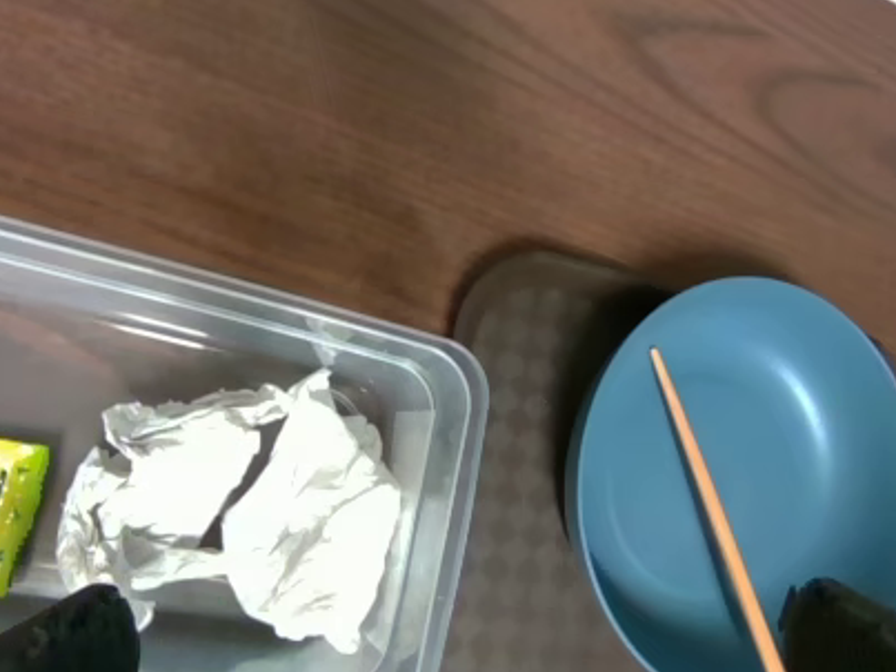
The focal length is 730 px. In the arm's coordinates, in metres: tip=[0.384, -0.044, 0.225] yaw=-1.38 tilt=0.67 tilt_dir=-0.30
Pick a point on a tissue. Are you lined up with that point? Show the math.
Tissue: pixel (274, 510)
Where the gripper would land, going straight down: (272, 512)
Offset right in the picture ≈ 0.000 m
Offset up in the picture ≈ 0.000 m
Picture right, in the arm's axes = (cos(yaw), sin(yaw)) = (cos(-1.38), sin(-1.38)) = (0.190, -0.982)
Picture up, in the arm's axes = (-sin(yaw), cos(yaw)) = (0.982, 0.190)
Move = offset right × picture right + offset up × picture up = 0.000 × (0.190, -0.982) + 0.000 × (0.982, 0.190) = (0.000, 0.000) m
New position = tip + move = (0.384, -0.044) + (0.000, 0.000) = (0.384, -0.044) m
Length of the move = √(0.000² + 0.000²) = 0.000 m
Lined up (within 0.02 m)? 0.000 < 0.02, so yes
